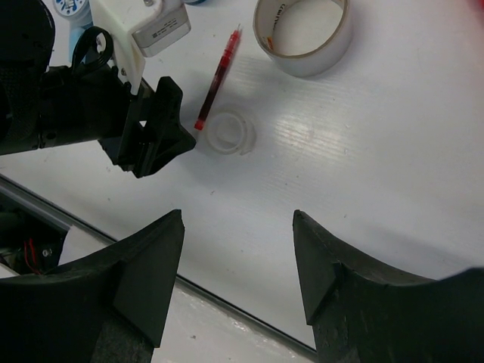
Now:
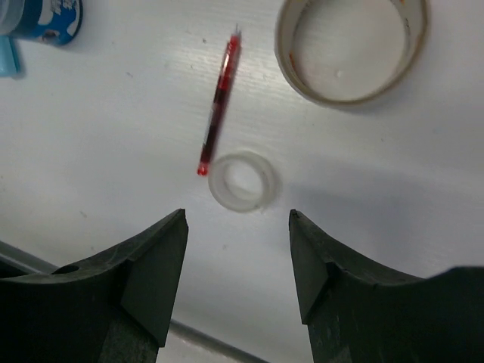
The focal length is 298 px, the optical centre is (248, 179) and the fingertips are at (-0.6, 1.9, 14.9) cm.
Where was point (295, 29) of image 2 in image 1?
[274, 24]
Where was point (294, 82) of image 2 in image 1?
[267, 48]
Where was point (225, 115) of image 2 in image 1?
[222, 85]
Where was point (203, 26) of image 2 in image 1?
[215, 27]
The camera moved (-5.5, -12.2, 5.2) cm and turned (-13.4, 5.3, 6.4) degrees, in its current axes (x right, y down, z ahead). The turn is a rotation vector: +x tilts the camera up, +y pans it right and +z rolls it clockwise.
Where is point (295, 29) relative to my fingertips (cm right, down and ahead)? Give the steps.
Same point in image 1: (274, 24)
Lens distortion: small
Corrected for the turn = (274, 24) rotated by (13.4, -5.3, -6.4) degrees = (224, -79)
Parallax in y = -79 - 29 = -108 px
Pixels from centre = -79 - 179 = -258 px
Depth = (focal length * move down - pixels from centre * move ahead) / parallax = (298 * (-12.2) - (-258) * 5.2) / (-108) = (-3635.6 - (-1341.6)) / (-108) = -2294 / (-108) = 21.2 cm
Right of the camera = (x - centre x) * depth / focal length = (295 - 248) * 21.2 / 298 = 3.3 cm
Down from the camera = (y - centre y) * depth / focal length = (29 - 179) * 21.2 / 298 = -10.7 cm
From the fingertips = (right, down, depth) - fingertips = (3.3, -10.7, 21.2) - (-0.6, 1.9, 14.9) = (3.9, -12.6, 6.3) cm
Between the fingers? no
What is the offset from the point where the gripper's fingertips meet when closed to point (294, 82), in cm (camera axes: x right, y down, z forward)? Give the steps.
Same point in image 1: (267, 48)
Lens distortion: small
Corrected for the turn = (267, 48) rotated by (13.4, -5.3, -6.4) degrees = (219, -47)
Parallax in y = -47 - 82 = -129 px
Pixels from centre = -47 - 179 = -226 px
Depth = (focal length * move down - pixels from centre * move ahead) / parallax = (298 * (-12.2) - (-226) * 5.2) / (-129) = (-3635.6 - (-1175.2)) / (-129) = -2460.4 / (-129) = 19.1 cm
Right of the camera = (x - centre x) * depth / focal length = (294 - 248) * 19.1 / 298 = 2.9 cm
Down from the camera = (y - centre y) * depth / focal length = (82 - 179) * 19.1 / 298 = -6.2 cm
From the fingertips = (right, down, depth) - fingertips = (2.9, -6.2, 19.1) - (-0.6, 1.9, 14.9) = (3.5, -8.1, 4.2) cm
Between the fingers? no
